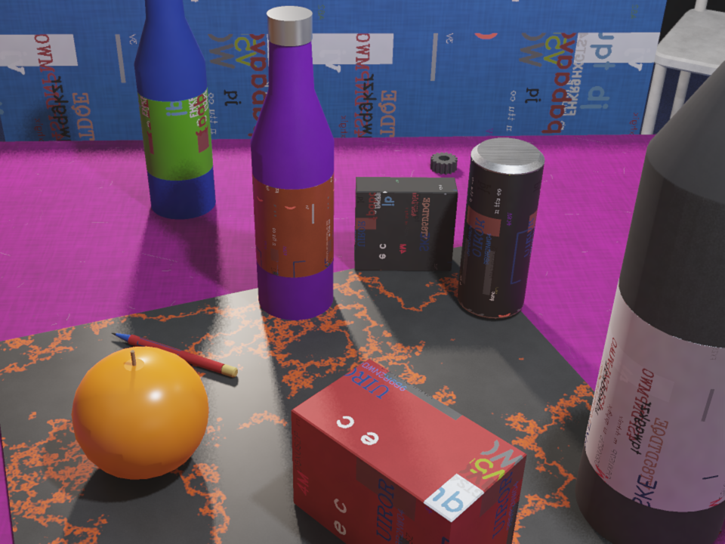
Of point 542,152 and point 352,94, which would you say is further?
point 352,94

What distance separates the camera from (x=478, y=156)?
2.176ft

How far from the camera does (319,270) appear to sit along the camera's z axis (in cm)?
70.1

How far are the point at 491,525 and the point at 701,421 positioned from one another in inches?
4.83

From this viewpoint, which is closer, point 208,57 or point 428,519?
point 428,519

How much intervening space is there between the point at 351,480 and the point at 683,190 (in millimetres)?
231

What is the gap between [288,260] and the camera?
68.7cm

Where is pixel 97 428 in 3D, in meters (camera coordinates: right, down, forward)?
(-0.153, 0.091, 0.536)

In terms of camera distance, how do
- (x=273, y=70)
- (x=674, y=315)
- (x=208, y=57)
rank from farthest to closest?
(x=208, y=57) > (x=273, y=70) > (x=674, y=315)

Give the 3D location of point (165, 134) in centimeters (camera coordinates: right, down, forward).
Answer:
(-17.0, -11.9, 79.8)

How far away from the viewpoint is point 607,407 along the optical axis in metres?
0.51

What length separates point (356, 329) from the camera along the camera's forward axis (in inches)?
27.96

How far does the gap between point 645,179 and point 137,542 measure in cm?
34.6

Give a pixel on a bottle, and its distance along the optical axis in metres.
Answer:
(293, 177), 0.649 metres

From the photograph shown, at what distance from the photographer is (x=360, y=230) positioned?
2.475 feet

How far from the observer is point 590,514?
55.2 centimetres

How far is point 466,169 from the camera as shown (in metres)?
0.94

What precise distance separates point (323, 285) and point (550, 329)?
0.587 ft

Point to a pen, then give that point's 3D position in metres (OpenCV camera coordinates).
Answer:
(184, 354), at (-0.128, 0.060, 0.669)
